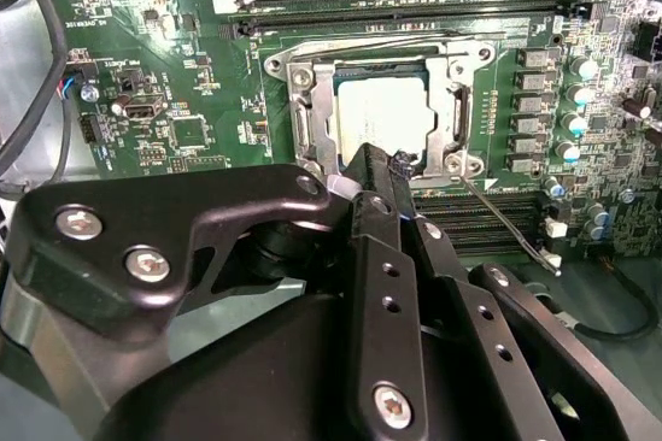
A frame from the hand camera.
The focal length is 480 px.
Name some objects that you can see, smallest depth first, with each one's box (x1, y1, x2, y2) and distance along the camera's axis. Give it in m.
- cylindrical capacitor: [570, 57, 599, 80], 0.209 m
- cylindrical capacitor: [111, 94, 131, 117], 0.212 m
- cylindrical capacitor: [566, 84, 594, 106], 0.215 m
- cylindrical capacitor: [561, 113, 588, 135], 0.220 m
- cylindrical capacitor: [622, 98, 651, 119], 0.220 m
- black cable: [574, 261, 660, 342], 0.222 m
- cylindrical capacitor: [555, 140, 580, 164], 0.227 m
- cylindrical capacitor: [543, 176, 566, 198], 0.240 m
- cylindrical capacitor: [587, 202, 609, 227], 0.247 m
- cylindrical capacitor: [585, 222, 604, 241], 0.251 m

